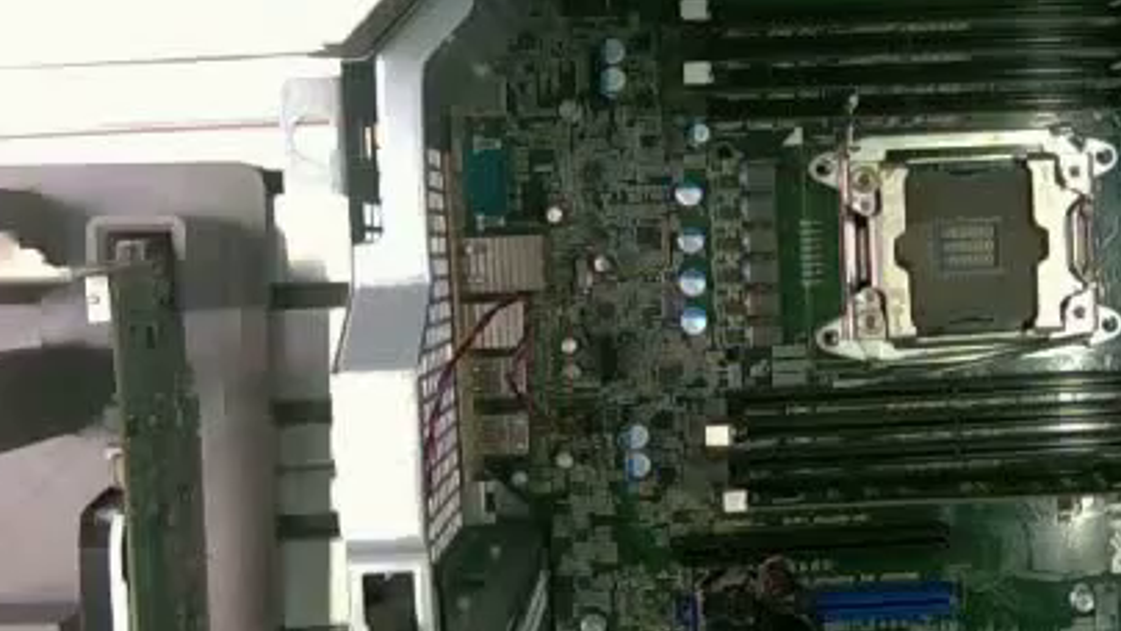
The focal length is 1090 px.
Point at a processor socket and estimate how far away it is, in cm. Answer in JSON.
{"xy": [967, 228], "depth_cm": 35.9}
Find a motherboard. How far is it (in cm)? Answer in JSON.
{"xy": [917, 316], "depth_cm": 36.0}
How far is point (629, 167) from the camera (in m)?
0.358
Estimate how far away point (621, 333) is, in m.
0.359
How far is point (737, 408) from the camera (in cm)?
34.8
